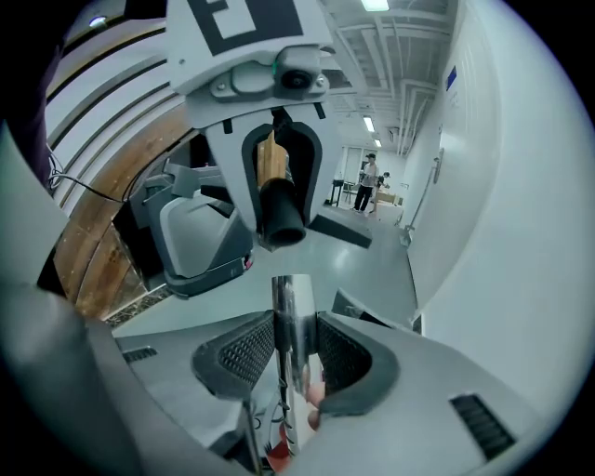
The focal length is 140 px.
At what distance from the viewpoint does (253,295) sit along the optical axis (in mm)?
877

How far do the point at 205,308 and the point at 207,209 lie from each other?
1.946ft

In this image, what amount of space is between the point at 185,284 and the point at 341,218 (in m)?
0.97

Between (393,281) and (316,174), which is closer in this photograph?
(316,174)

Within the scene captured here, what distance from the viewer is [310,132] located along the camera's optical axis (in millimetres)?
96

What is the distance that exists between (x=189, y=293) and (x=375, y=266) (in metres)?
1.51

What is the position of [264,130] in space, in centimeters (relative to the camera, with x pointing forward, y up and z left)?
(8.7, 8.2, 2.4)

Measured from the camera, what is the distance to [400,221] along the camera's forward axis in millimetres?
2944

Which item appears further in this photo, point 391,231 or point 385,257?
point 391,231

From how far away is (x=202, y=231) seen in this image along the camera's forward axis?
2.255 ft

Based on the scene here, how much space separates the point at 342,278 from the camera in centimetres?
106.3

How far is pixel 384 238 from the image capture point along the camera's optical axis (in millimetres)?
1833

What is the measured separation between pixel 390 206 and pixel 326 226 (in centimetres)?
391.6

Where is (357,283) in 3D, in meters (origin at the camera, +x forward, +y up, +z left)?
(1.013, -0.331, -0.467)

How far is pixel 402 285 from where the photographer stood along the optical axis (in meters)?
0.95

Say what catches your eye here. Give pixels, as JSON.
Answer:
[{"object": "hall", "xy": [370, 177]}, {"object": "wand", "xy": [293, 307]}]

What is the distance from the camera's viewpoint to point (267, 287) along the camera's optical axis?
948 millimetres

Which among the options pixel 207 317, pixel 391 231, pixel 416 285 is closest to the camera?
pixel 207 317
